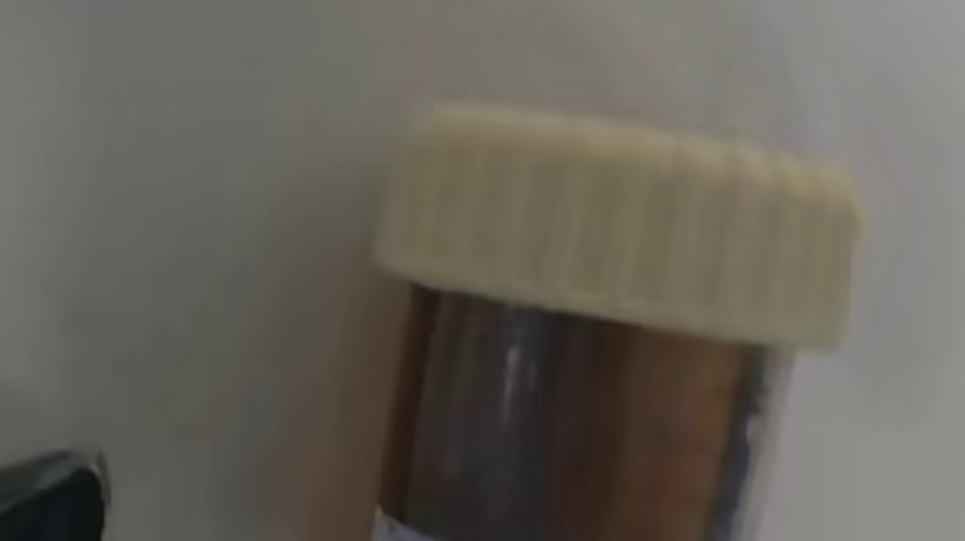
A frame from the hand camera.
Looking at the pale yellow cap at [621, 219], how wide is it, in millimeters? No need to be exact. 14 millimeters.
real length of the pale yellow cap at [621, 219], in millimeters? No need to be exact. 37 millimeters.
